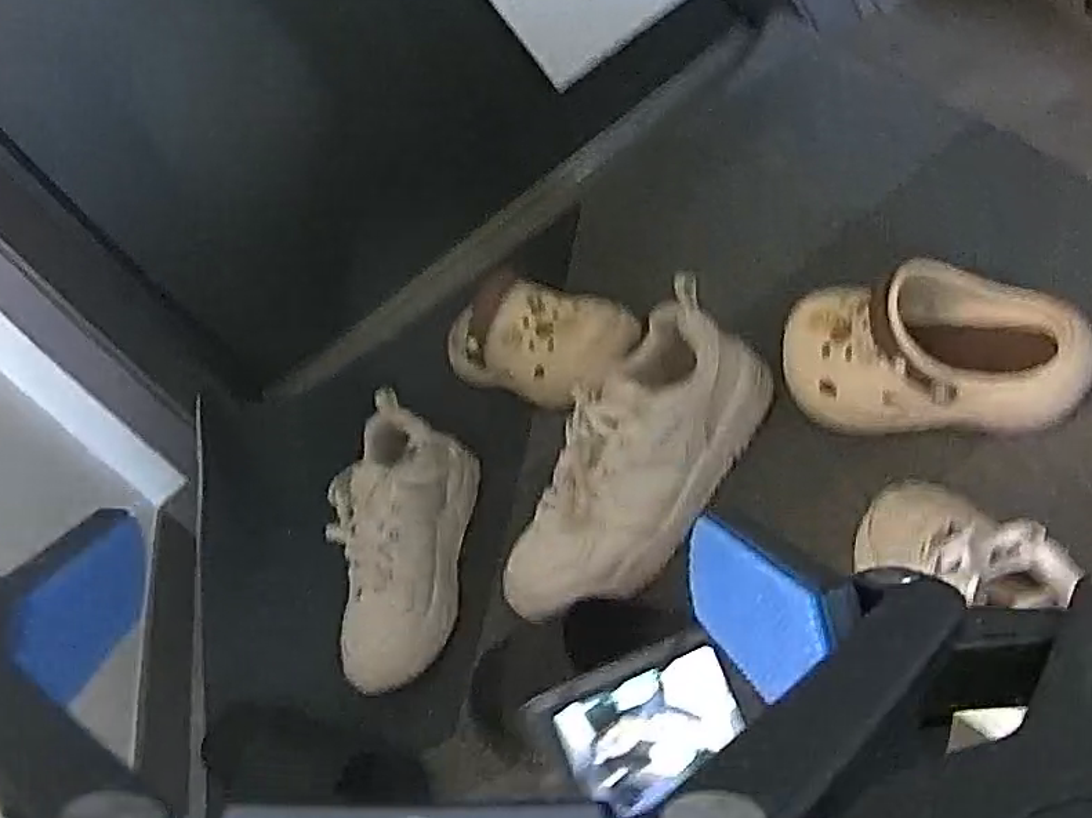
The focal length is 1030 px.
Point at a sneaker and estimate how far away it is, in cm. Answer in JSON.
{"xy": [671, 417], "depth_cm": 76.5}
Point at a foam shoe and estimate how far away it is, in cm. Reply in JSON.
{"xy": [924, 349], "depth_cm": 66.6}
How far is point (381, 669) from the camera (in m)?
0.836
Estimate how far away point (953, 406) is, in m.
0.637
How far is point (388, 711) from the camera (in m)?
0.853
